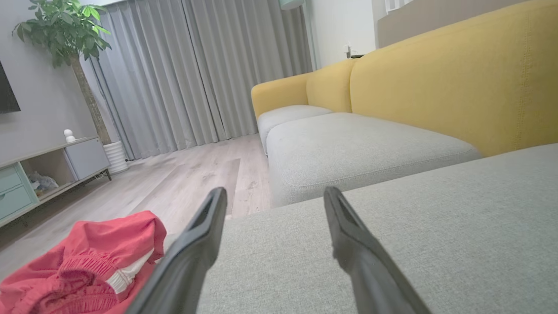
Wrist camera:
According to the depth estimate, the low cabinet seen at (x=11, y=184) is 1.52 metres from the camera.
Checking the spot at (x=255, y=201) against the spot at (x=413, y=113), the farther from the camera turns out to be the spot at (x=255, y=201).
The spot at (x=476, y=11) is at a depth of 1.02 metres.
